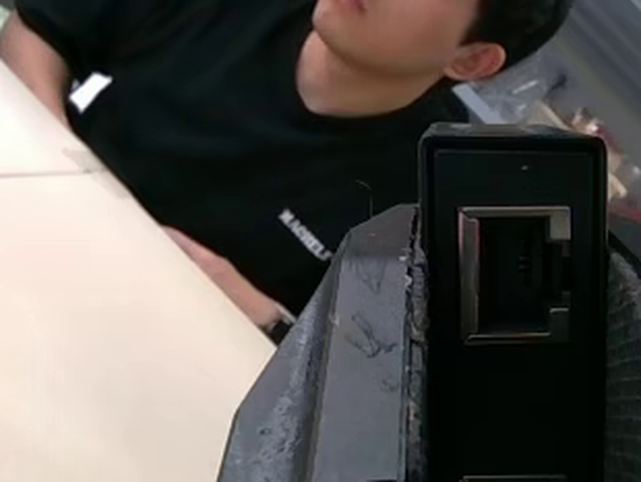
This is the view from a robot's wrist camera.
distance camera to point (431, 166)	85 millimeters
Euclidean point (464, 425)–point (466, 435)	1 millimeter
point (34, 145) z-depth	612 millimeters
